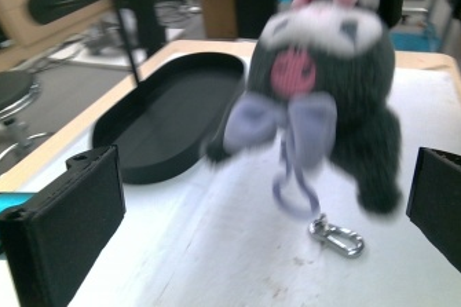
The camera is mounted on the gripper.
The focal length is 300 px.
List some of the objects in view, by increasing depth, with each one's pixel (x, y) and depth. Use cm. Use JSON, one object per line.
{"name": "metal carabiner clip", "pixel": [321, 229], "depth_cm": 27.3}
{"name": "black oval tray", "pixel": [158, 130], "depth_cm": 42.5}

